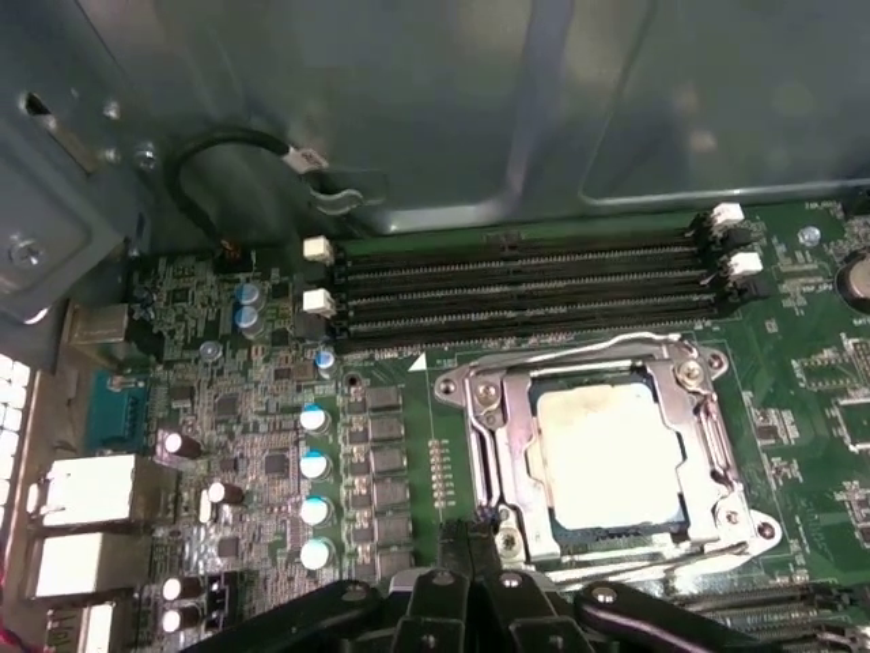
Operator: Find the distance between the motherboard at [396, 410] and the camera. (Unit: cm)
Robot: 18.1 centimeters
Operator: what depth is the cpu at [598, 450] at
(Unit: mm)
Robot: 170 millimeters
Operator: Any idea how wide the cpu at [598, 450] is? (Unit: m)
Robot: 0.049 meters
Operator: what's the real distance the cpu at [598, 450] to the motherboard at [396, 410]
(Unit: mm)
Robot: 67 millimeters
